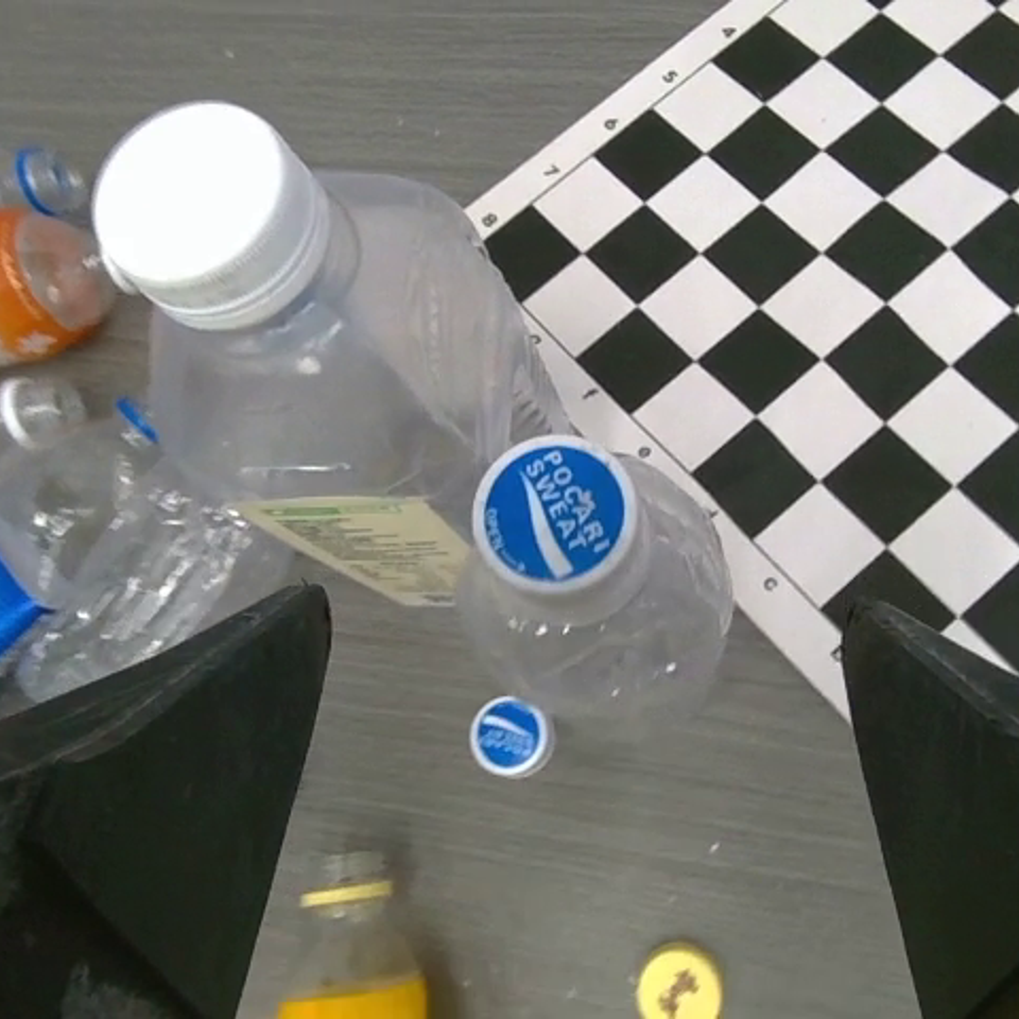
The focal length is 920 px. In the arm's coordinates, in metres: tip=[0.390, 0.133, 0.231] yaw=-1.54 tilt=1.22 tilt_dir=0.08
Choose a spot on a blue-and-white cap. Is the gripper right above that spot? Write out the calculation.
Blue-and-white cap: pixel (553, 512)
Going straight down, the gripper lands at: (619, 673)
Error right in the picture ≈ -0.005 m
Error up in the picture ≈ 0.019 m
Picture right, in the arm's axes = (cos(yaw), sin(yaw)) = (cos(-1.54), sin(-1.54)) = (0.031, -1.000)
Picture up, in the arm's axes = (-sin(yaw), cos(yaw)) = (1.000, 0.031)
Move = error right * picture right + error up * picture up = -0.005 * (0.031, -1.000) + 0.019 * (1.000, 0.031) = (0.019, 0.006) m
New position = tip + move = (0.390, 0.133) + (0.019, 0.006) = (0.409, 0.139) m
Length of the move = sqrt(0.019^2 + 0.006^2) = 0.01992 m
Lined up (within 0.02 m)? 0.01992 < 0.02, so yes
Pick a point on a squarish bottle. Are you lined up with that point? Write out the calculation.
Squarish bottle: pixel (332, 406)
Going straight down, the gripper lands at: (619, 673)
Error right in the picture ≈ -0.058 m
Error up in the picture ≈ 0.054 m
Picture right, in the arm's axes = (cos(yaw), sin(yaw)) = (cos(-1.54), sin(-1.54)) = (0.031, -1.000)
Picture up, in the arm's axes = (-sin(yaw), cos(yaw)) = (1.000, 0.031)
Move = error right * picture right + error up * picture up = -0.058 * (0.031, -1.000) + 0.054 * (1.000, 0.031) = (0.052, 0.060) m
New position = tip + move = (0.390, 0.133) + (0.052, 0.060) = (0.442, 0.193) m
Length of the move = sqrt(0.052^2 + 0.060^2) = 0.079 m
Lined up (within 0.02 m)? 0.079 >= 0.02, so no
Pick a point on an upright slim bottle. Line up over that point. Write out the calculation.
Upright slim bottle: pixel (652, 620)
Going straight down, the gripper lands at: (619, 673)
Error right in the picture ≈ 0.008 m
Error up in the picture ≈ 0.010 m
Picture right, in the arm's axes = (cos(yaw), sin(yaw)) = (cos(-1.54), sin(-1.54)) = (0.031, -1.000)
Picture up, in the arm's axes = (-sin(yaw), cos(yaw)) = (1.000, 0.031)
Move = error right * picture right + error up * picture up = 0.008 * (0.031, -1.000) + 0.010 * (1.000, 0.031) = (0.010, -0.008) m
New position = tip + move = (0.390, 0.133) + (0.010, -0.008) = (0.400, 0.125) m
Length of the move = sqrt(0.010^2 + (-0.008)^2) = 0.013 m
Lined up to begin with (within 0.02 m)? 0.013 < 0.02, so yes
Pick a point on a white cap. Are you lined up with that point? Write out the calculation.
White cap: pixel (206, 213)
Going straight down, the gripper lands at: (619, 673)
Error right in the picture ≈ -0.066 m
Error up in the picture ≈ 0.073 m
Picture right, in the arm's axes = (cos(yaw), sin(yaw)) = (cos(-1.54), sin(-1.54)) = (0.031, -1.000)
Picture up, in the arm's axes = (-sin(yaw), cos(yaw)) = (1.000, 0.031)
Move = error right * picture right + error up * picture up = -0.066 * (0.031, -1.000) + 0.073 * (1.000, 0.031) = (0.071, 0.068) m
New position = tip + move = (0.390, 0.133) + (0.071, 0.068) = (0.461, 0.201) m
Length of the move = sqrt(0.071^2 + 0.068^2) = 0.098 m
Lined up (within 0.02 m)? 0.098 >= 0.02, so no
